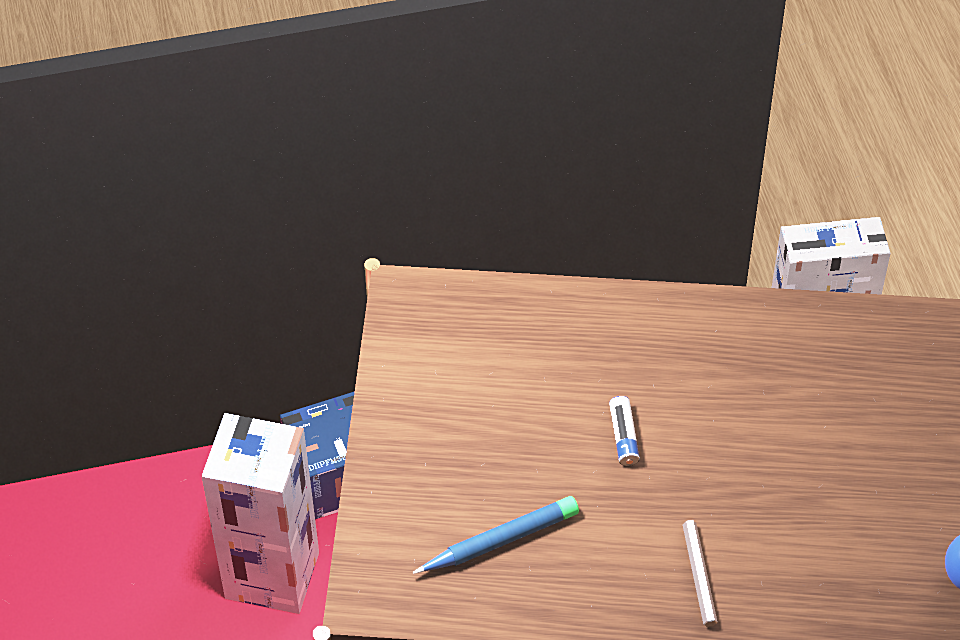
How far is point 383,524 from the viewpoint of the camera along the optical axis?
158.4 cm

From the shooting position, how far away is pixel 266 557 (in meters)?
1.913

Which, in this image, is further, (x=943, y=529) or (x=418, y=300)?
(x=418, y=300)

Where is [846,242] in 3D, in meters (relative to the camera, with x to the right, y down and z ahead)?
(0.313, -0.066, 1.989)

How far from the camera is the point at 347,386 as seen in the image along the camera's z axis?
8.737 feet

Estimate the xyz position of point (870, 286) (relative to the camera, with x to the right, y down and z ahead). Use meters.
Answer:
(0.339, -0.029, 2.018)

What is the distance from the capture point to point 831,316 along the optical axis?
1.685 metres

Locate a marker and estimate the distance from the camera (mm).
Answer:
(503, 534), 1564 mm

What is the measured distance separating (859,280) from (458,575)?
23.65 inches

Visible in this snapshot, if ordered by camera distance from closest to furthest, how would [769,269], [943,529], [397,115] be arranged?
1. [943,529]
2. [397,115]
3. [769,269]

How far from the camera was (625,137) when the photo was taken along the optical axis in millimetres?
2420

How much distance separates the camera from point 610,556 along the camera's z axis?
156.8 cm

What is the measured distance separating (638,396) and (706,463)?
7.2 centimetres

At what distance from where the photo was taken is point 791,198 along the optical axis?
334.2 cm

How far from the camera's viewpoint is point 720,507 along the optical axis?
159.0 centimetres

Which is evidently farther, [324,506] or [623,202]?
[623,202]

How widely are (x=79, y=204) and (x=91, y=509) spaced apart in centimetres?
39.2

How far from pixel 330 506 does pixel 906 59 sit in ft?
5.753
